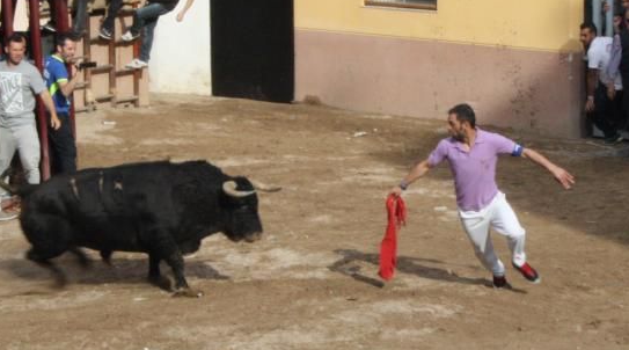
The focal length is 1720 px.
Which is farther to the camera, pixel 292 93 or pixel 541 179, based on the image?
pixel 292 93

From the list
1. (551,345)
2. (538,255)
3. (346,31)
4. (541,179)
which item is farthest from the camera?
(346,31)

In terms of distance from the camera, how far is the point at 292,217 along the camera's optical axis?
57.6 feet

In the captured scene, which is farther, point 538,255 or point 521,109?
point 521,109

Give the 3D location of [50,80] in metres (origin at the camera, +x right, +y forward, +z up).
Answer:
(-2.73, 17.91, 0.98)

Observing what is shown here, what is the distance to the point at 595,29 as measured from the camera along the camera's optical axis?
20.8m

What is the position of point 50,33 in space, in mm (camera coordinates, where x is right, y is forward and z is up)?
(-3192, 20925, 1718)

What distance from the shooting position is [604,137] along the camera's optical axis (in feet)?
69.3

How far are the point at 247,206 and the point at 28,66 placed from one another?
3.98m

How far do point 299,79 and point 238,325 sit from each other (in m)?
11.2

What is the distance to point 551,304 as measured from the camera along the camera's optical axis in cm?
1412

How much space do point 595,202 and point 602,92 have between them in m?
2.79

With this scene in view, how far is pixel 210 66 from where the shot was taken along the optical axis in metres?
25.2

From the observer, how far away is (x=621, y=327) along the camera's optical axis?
535 inches

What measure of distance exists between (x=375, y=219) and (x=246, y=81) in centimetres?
783

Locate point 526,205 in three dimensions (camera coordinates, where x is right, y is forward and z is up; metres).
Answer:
(2.25, 18.17, -0.33)

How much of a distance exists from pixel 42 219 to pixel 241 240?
65.5 inches

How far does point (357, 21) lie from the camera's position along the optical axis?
23.6 metres

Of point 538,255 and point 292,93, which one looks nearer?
point 538,255

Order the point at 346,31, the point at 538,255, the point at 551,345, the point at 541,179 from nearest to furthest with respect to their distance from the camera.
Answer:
the point at 551,345 → the point at 538,255 → the point at 541,179 → the point at 346,31

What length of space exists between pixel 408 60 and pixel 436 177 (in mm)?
3976

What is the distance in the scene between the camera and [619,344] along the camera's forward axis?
13088 millimetres

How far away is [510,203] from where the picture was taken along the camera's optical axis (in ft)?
59.7
